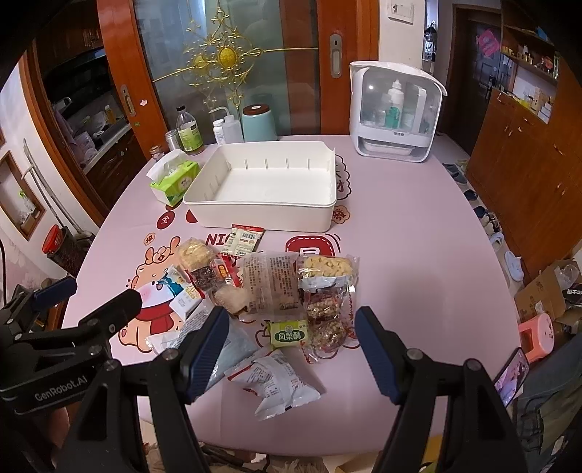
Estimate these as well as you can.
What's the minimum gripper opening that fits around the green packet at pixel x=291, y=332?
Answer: 0.039 meters
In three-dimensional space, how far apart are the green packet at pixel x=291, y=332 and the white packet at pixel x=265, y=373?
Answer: 0.082 meters
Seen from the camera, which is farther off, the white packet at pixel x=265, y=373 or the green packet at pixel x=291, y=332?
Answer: the green packet
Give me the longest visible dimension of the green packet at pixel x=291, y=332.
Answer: 0.057 meters
